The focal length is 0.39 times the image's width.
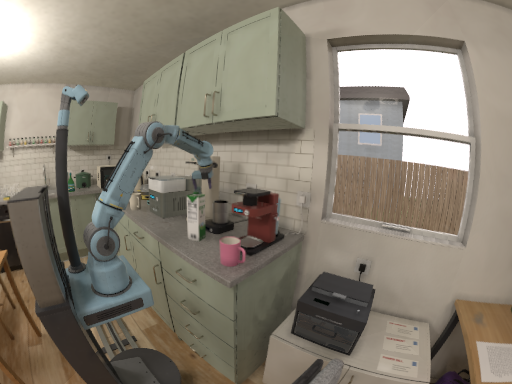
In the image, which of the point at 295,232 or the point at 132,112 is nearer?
the point at 295,232

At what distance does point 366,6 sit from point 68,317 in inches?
73.64

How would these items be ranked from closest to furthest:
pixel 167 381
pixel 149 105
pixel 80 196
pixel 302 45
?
pixel 167 381
pixel 302 45
pixel 149 105
pixel 80 196

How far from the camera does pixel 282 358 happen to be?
721 millimetres

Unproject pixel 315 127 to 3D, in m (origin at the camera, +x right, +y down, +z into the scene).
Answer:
(0.319, -0.345, 1.009)

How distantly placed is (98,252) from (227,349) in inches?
28.64

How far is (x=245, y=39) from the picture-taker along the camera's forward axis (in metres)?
0.847

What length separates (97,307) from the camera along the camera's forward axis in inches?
16.17

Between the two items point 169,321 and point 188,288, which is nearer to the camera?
point 188,288

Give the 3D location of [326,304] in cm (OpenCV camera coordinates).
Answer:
(28.6, 45.6, 69.4)

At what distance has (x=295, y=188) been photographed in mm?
1118

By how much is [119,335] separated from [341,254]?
1.698 m

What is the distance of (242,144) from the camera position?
132.2 centimetres

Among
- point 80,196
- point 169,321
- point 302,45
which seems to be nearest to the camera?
point 302,45

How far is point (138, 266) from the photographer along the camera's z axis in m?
1.350

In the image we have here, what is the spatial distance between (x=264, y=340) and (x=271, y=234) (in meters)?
0.672

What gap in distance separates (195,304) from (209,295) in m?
0.175

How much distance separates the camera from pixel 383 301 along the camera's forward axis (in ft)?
2.729

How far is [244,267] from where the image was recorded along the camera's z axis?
0.725 metres

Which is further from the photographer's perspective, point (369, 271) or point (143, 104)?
point (143, 104)

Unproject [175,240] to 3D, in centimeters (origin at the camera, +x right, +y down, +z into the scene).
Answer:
(-39.3, 23.7, 91.0)

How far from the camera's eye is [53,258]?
331mm

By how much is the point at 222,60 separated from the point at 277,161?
677 mm
